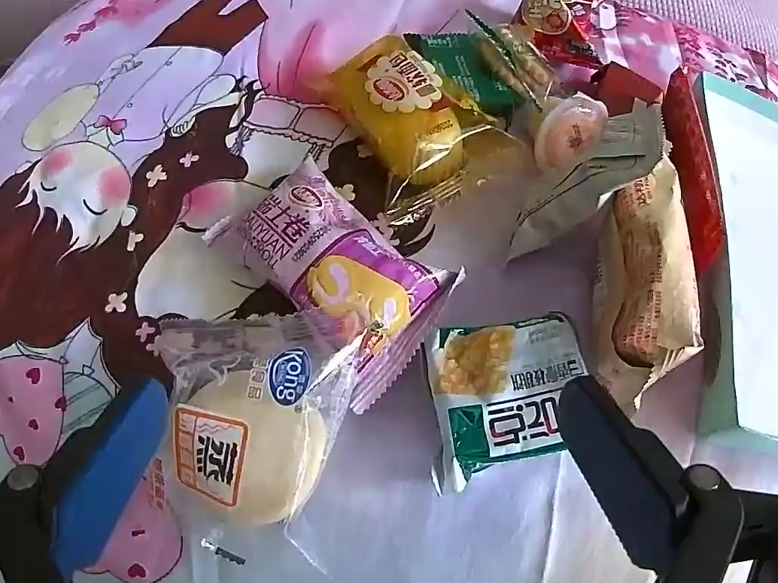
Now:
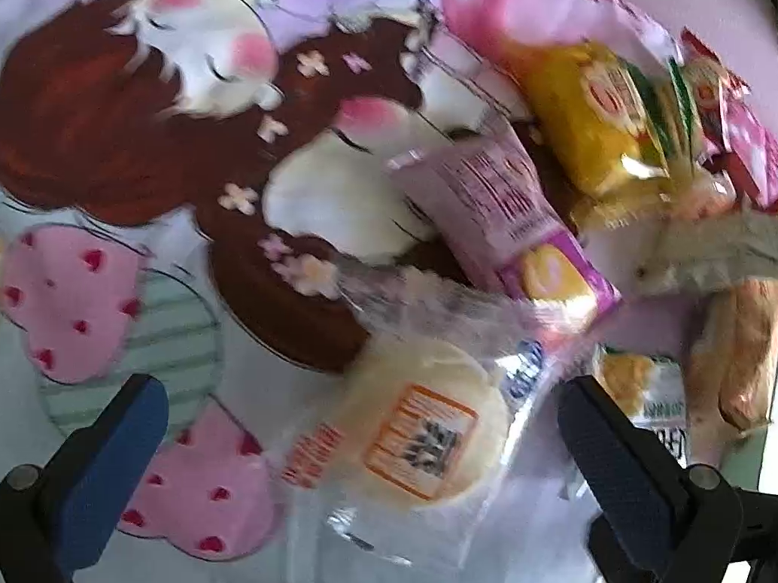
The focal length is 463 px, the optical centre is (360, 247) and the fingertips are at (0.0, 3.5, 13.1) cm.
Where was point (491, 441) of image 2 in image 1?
[289, 448]
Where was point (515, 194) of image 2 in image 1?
[294, 221]
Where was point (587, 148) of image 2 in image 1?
[390, 143]
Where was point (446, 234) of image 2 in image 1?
[266, 277]
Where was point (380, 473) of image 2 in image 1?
[193, 488]
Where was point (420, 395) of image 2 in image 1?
[187, 416]
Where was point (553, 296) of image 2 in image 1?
[342, 299]
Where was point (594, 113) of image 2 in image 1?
[381, 108]
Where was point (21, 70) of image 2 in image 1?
out of view
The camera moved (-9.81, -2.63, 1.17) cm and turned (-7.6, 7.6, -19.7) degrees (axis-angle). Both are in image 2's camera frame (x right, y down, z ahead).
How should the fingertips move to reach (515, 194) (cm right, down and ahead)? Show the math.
In image 1: (294, 221)
Lens distortion: small
Corrected for the turn = (294, 221) rotated by (7.6, -7.6, 19.7) degrees = (253, 125)
Shift in x = 253 - 515 = -262 px
Pixels from centre = 253 - 360 = -107 px
Depth = (focal length × move right - pixels from centre × move ahead) / shift = (463 × (-9.81) - (-107) × 1.17) / (-262) = (-4542.03 - (-125.19)) / (-262) = -4416.84 / (-262) = 16.9 cm
Right of the camera ≈ 5.9 cm
Down from the camera ≈ -2.0 cm
Offset = (right, down, depth) - fingertips = (5.9, -2.0, 16.9) - (0.0, 3.5, 13.1) = (5.9, -5.5, 3.8) cm
Between the fingers? no
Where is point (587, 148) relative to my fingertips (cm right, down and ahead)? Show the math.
In image 1: (390, 143)
Lens distortion: too large to triangulate
Estimated depth ≈ 19.1 cm
Right of the camera ≈ 10.4 cm
Down from the camera ≈ -4.6 cm
Offset = (right, down, depth) - fingertips = (10.4, -4.6, 19.1) - (0.0, 3.5, 13.1) = (10.4, -8.1, 6.0) cm
Between the fingers? no
